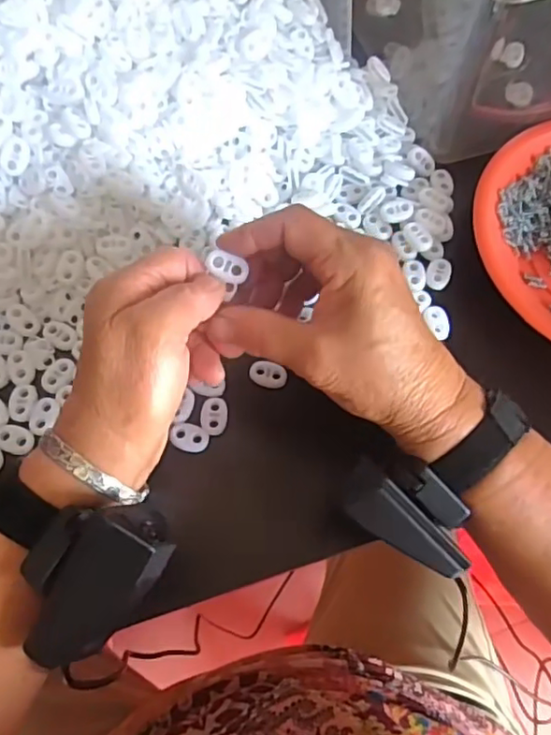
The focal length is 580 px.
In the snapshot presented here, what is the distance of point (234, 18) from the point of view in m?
0.376

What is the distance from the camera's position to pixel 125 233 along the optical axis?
0.371 metres

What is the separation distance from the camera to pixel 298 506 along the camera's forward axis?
33.6 cm

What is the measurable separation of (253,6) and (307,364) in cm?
25.5

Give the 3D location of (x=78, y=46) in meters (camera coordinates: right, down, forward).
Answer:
(-0.119, -0.193, 0.352)

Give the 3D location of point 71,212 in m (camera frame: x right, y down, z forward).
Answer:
(-0.123, -0.094, 0.352)

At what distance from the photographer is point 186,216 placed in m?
0.378

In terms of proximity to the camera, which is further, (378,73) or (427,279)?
(378,73)

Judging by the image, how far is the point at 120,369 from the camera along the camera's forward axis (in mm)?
247

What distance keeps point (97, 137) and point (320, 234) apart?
6.75 inches

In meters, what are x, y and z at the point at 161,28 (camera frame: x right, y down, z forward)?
(-0.071, -0.209, 0.362)

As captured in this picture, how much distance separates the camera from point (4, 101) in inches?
13.71

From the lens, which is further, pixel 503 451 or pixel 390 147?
pixel 390 147

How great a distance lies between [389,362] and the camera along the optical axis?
10.57 inches

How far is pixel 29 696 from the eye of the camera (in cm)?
25.9

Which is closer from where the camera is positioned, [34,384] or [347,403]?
[347,403]

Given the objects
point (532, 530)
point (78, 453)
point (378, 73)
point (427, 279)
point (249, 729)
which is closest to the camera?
point (78, 453)

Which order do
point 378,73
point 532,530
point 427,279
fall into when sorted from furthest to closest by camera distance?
1. point 378,73
2. point 427,279
3. point 532,530

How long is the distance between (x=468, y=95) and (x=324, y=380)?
21.8 cm

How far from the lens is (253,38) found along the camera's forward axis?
0.369 metres

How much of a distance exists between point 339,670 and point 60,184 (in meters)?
0.363

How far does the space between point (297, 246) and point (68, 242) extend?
167mm

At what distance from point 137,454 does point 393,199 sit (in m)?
0.250
